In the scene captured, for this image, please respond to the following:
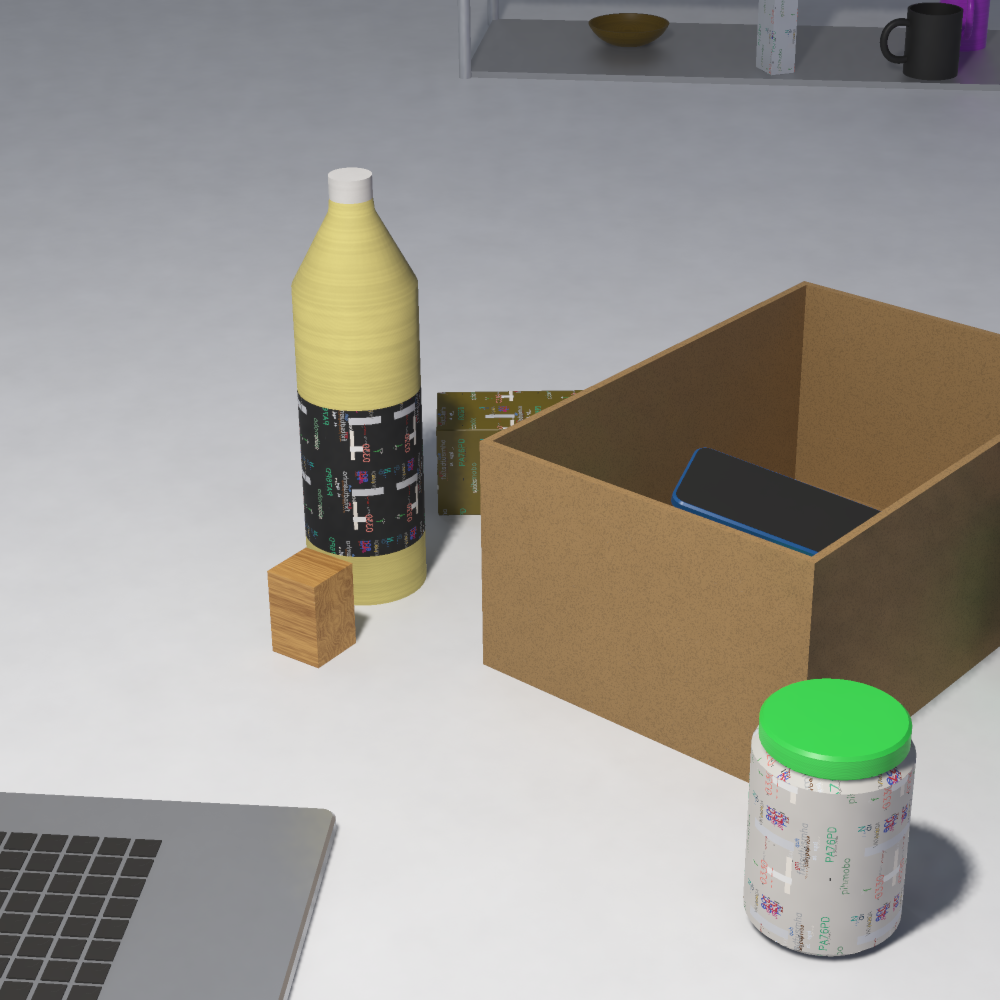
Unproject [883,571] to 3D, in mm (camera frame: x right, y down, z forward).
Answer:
(236, 44, 1292)

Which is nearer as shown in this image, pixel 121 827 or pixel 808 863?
pixel 808 863

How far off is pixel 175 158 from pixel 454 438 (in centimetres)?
99.4

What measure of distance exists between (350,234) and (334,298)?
0.045 m

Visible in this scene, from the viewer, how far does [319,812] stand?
1.275 meters

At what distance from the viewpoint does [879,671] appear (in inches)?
52.34

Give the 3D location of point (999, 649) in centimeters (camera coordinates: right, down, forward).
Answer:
(34.7, 10.4, 146.1)

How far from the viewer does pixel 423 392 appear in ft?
6.119

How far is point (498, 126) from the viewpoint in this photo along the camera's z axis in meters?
2.584

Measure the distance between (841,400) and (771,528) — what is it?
0.247 m

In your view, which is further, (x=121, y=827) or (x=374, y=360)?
(x=374, y=360)

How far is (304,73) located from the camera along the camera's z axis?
2.809 metres

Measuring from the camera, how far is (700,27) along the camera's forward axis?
2973 mm

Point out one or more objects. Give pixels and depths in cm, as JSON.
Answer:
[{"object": "bottle", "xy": [361, 396], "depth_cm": 145.0}, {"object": "jar", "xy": [828, 816], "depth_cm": 111.9}]

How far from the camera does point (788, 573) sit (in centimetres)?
123.7

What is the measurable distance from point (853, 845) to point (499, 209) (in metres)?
1.295

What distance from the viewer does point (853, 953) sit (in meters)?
1.169

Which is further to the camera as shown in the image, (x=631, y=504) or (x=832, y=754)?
(x=631, y=504)
